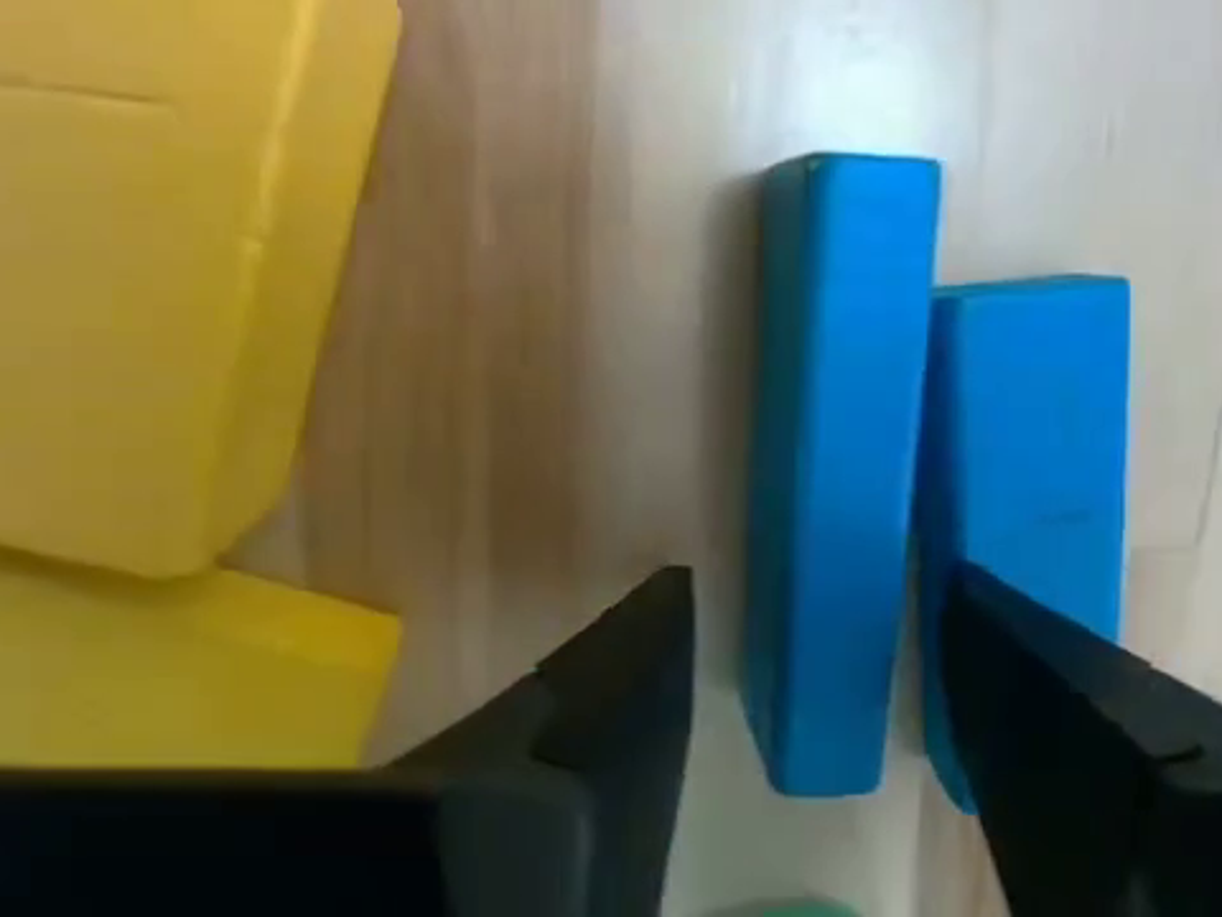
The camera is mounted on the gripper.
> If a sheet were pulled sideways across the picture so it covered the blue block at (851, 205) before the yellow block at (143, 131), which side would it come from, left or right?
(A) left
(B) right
(B) right
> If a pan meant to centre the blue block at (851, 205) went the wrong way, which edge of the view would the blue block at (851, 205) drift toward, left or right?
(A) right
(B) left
(A) right
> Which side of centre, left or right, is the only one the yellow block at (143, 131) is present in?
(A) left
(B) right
(A) left
